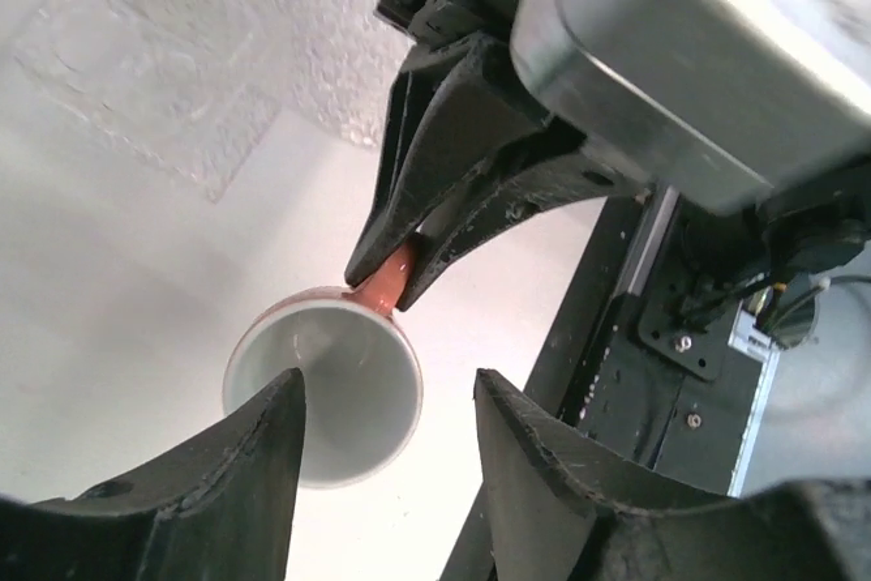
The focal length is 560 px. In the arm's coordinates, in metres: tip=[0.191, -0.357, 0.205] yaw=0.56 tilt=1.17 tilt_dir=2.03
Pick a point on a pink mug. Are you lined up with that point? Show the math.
Pink mug: pixel (330, 333)
Going straight down, the gripper lands at: (357, 406)
Offset right in the picture ≈ -0.011 m
Offset up in the picture ≈ 0.024 m
Picture right, in the arm's axes = (cos(yaw), sin(yaw)) = (cos(0.56), sin(0.56)) = (0.847, 0.531)
Picture up, in the arm's axes = (-sin(yaw), cos(yaw)) = (-0.531, 0.847)
Move = offset right * picture right + offset up * picture up = -0.011 * (0.847, 0.531) + 0.024 * (-0.531, 0.847) = (-0.022, 0.014) m
New position = tip + move = (0.191, -0.357) + (-0.022, 0.014) = (0.169, -0.343) m
Distance to move = sqrt((-0.022)^2 + 0.014^2) = 0.026 m
Lined up (within 0.02 m)? 0.026 >= 0.02, so no
